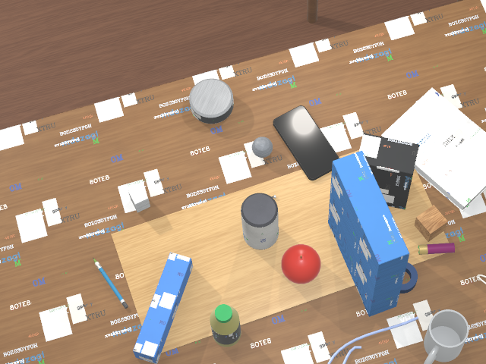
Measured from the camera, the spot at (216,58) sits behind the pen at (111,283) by 3.4ft.
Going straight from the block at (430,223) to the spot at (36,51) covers 4.8ft.
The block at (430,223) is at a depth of 7.5ft.
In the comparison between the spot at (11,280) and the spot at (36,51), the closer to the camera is the spot at (11,280).
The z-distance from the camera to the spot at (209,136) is 7.9ft.
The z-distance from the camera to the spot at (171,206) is 7.7ft.
